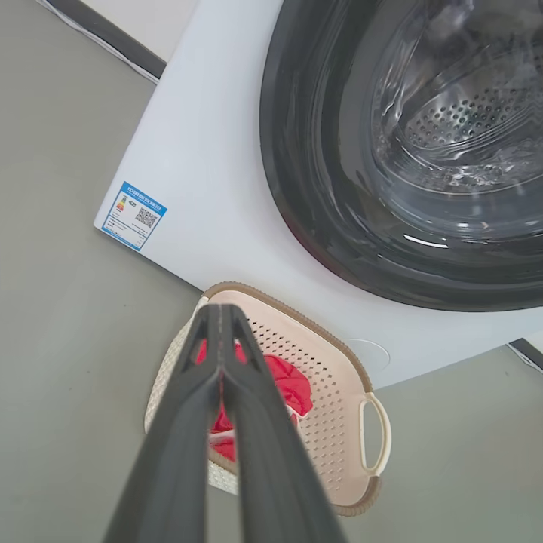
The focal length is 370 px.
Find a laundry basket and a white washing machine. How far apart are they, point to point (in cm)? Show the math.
Laundry basket: pixel (296, 340), depth ≈ 52.0 cm
White washing machine: pixel (419, 163), depth ≈ 42.8 cm
Gap in the image plane ≈ 26.1 cm
Depth gap = 52.0 - 42.8 = 9.2 cm
Total distance = √(gap in the image plane² + depth gap²) = √(26.1² + 9.2²) = 27.7 cm
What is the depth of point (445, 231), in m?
0.45
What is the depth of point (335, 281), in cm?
51.9
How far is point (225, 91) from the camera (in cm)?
39.5
